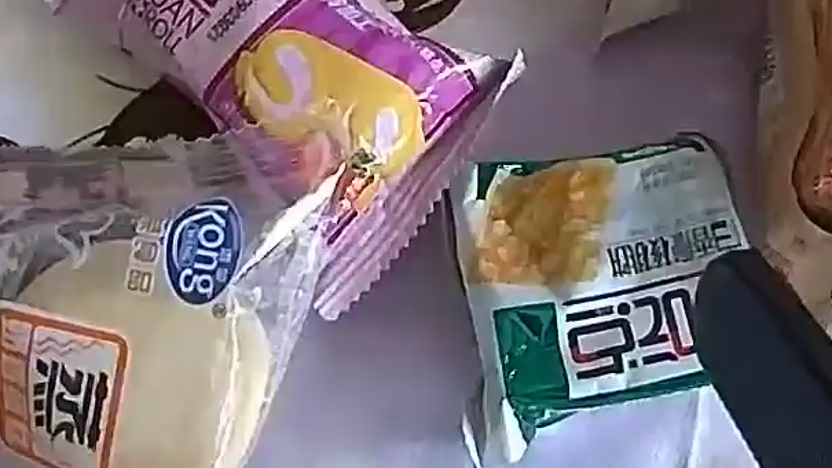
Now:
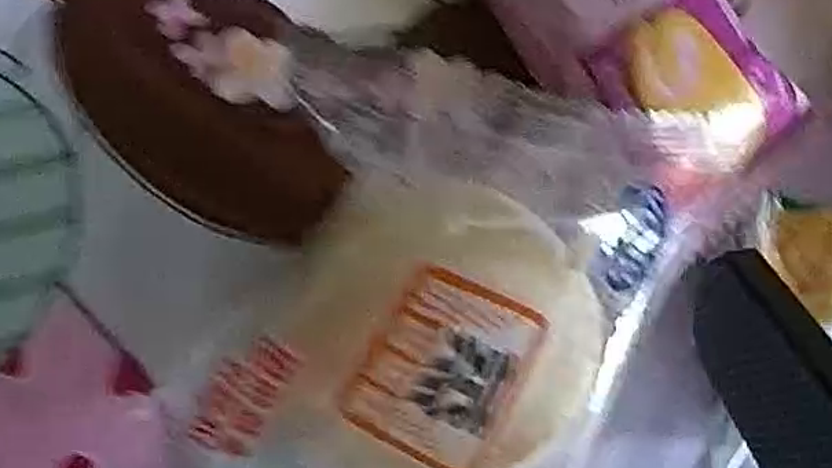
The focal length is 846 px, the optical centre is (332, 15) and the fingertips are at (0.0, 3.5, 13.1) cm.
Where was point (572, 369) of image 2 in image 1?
[203, 382]
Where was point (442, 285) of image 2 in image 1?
[16, 323]
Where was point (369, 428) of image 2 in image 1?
[28, 455]
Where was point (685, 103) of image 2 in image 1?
[299, 110]
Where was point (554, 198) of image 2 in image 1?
[126, 236]
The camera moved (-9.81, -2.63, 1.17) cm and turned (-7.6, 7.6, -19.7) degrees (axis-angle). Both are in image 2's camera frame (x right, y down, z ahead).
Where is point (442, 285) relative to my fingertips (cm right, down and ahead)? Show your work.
Same point in image 1: (16, 323)
Lens distortion: too large to triangulate
Depth by eye ≈ 11.8 cm
Right of the camera = (x − centre x) × depth ÷ focal length = (442 − 332) × 11.8 ÷ 846 = 1.5 cm
Down from the camera = (y − centre y) × depth ÷ focal length = (285 − 15) × 11.8 ÷ 846 = 3.8 cm
From the fingertips = (right, down, depth) − fingertips = (1.5, 3.8, 11.8) − (0.0, 3.5, 13.1) = (1.5, 0.3, -1.3) cm
Would the fingertips close on that exact spot? yes
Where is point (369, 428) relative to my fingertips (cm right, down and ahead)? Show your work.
Same point in image 1: (28, 455)
Lens distortion: too large to triangulate
Depth by eye ≈ 11.5 cm
Right of the camera ≈ 0.5 cm
Down from the camera ≈ 6.1 cm
From the fingertips = (right, down, depth) − fingertips = (0.5, 6.1, 11.5) − (0.0, 3.5, 13.1) = (0.5, 2.6, -1.6) cm
Would the fingertips close on that exact spot? no
